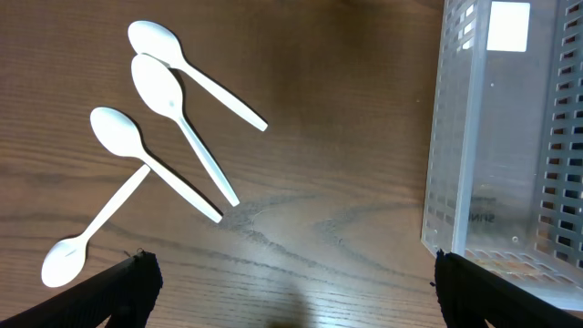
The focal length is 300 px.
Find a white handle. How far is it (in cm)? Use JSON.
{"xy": [207, 160], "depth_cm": 29.0}
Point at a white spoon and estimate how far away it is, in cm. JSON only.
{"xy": [64, 262], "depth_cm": 29.9}
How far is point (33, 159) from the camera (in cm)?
29.7
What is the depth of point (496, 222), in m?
0.284
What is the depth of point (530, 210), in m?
0.282
